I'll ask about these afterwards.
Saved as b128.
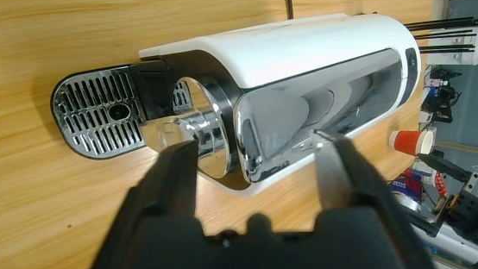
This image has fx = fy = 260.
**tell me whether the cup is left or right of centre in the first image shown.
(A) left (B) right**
B

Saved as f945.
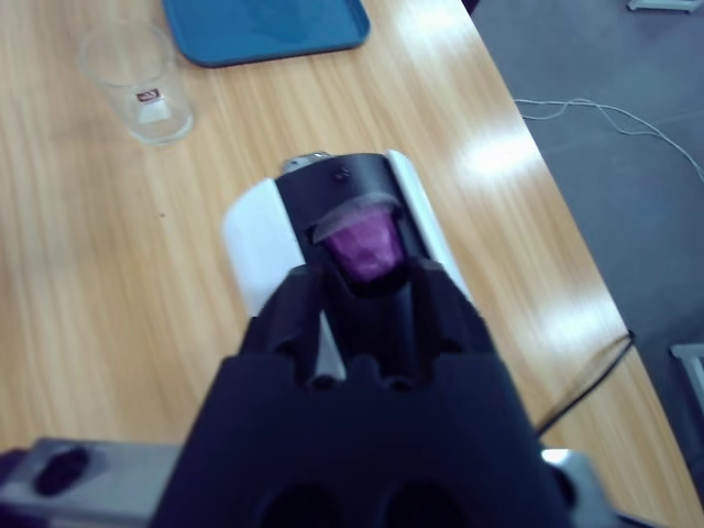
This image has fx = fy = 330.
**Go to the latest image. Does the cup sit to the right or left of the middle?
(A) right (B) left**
B

